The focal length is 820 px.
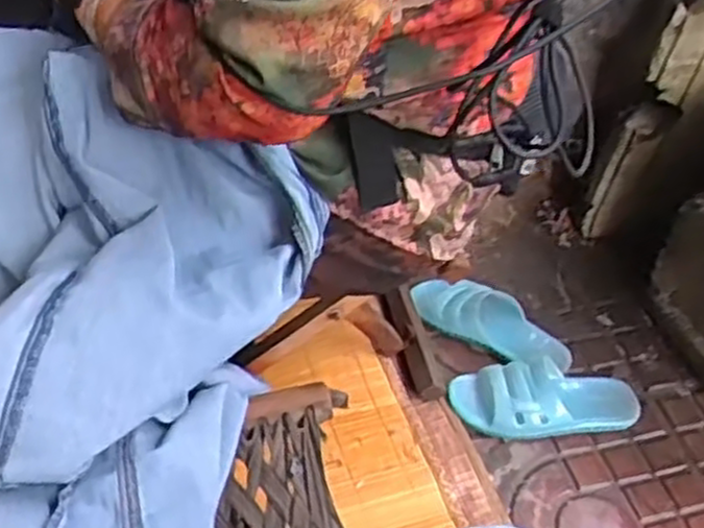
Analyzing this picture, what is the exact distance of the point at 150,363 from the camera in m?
0.528

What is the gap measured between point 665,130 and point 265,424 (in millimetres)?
675

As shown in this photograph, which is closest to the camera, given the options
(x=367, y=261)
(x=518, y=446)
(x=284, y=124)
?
(x=284, y=124)

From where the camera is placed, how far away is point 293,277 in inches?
24.70

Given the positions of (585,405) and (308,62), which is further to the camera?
(585,405)

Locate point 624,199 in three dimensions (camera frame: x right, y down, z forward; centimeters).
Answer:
(37.8, -8.9, 115.2)

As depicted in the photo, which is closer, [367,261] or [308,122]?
[308,122]

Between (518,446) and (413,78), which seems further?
(518,446)

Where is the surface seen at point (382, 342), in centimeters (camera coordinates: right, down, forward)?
(3.8, 10.0, 104.0)

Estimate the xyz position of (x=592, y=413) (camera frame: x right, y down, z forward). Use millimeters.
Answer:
(289, 180, 993)

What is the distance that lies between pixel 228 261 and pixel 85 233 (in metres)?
0.129

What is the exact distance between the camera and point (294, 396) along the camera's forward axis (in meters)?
0.653

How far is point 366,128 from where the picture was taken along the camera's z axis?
2.193 feet

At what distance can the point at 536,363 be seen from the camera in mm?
1018

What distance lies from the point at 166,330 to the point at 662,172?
0.777 meters

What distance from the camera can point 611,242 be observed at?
1.200 metres

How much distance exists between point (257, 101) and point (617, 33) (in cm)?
68.3

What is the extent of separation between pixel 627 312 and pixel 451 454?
1.233 feet

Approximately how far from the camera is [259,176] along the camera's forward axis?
67.1cm

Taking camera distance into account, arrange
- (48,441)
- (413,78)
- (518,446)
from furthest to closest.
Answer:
(518,446)
(413,78)
(48,441)

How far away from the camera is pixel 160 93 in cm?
59.7

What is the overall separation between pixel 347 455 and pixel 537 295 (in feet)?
1.377

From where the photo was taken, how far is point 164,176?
26.46 inches
